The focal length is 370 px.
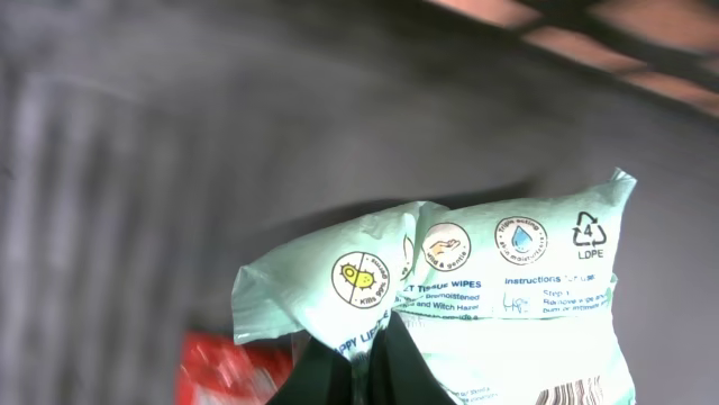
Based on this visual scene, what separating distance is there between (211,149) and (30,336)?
85 millimetres

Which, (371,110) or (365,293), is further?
(371,110)

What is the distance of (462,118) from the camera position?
135mm

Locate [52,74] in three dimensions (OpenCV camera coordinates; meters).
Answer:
(-0.089, -0.037, 0.104)

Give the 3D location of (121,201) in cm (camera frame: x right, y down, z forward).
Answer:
(-7.8, 0.0, 11.9)

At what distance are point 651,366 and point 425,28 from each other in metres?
0.212

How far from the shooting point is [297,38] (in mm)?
114

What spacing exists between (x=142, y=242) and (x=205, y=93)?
54mm

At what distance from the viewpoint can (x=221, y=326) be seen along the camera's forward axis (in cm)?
13.3

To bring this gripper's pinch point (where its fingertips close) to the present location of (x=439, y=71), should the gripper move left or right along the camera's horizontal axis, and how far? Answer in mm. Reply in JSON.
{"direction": "right", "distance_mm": 28}

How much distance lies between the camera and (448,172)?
0.461 ft

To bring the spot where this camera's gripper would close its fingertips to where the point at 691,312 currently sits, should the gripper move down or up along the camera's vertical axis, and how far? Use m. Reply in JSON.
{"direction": "down", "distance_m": 0.025}

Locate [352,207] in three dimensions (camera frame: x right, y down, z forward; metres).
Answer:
(-0.003, 0.002, 0.136)

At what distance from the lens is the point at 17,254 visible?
4.50 inches

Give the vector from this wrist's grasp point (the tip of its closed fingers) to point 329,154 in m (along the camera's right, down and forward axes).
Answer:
(-0.010, -0.051, 0.034)

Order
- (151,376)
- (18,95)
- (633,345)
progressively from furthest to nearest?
1. (633,345)
2. (151,376)
3. (18,95)

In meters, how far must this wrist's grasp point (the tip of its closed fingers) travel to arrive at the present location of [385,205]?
0.055

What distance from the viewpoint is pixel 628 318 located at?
0.594 ft

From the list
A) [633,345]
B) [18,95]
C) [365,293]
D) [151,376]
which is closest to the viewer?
[365,293]

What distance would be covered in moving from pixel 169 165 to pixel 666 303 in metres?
0.240

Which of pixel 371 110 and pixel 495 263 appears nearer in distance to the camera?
pixel 495 263

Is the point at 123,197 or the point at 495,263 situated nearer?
the point at 495,263

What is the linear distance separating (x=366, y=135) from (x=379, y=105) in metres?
0.011

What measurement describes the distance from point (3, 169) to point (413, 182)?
129 mm

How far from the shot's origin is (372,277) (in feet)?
0.252

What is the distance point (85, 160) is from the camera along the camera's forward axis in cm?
11.2

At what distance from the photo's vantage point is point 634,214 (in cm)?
16.4
